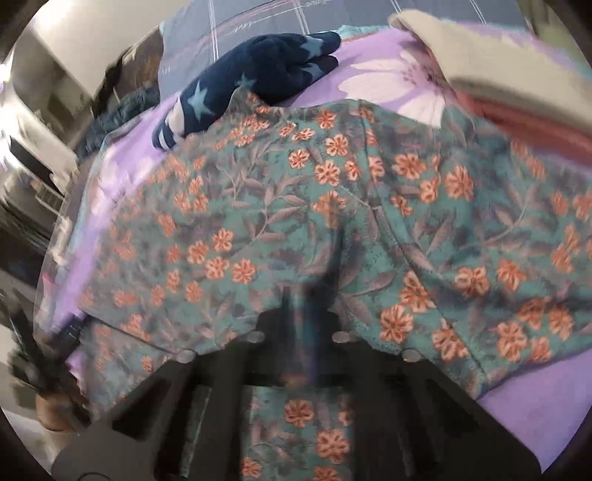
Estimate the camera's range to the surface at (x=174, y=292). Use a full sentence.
From the lens, the surface at (x=174, y=292) is about 15.7 cm away.
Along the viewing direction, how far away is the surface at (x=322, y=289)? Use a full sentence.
Judging by eye, the surface at (x=322, y=289) is 11.4 cm from the camera.
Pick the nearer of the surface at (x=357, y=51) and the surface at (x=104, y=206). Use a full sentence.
The surface at (x=357, y=51) and the surface at (x=104, y=206) differ in depth, and the closer of them is the surface at (x=357, y=51).
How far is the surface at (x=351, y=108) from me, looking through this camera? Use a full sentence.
Relative to the camera, the surface at (x=351, y=108) sits at a depth of 14.1 cm.
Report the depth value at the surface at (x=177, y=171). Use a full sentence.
Seen from the camera, the surface at (x=177, y=171) lies at a depth of 22.4 cm.
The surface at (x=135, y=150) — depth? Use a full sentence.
The surface at (x=135, y=150) sits 47.3 cm from the camera.
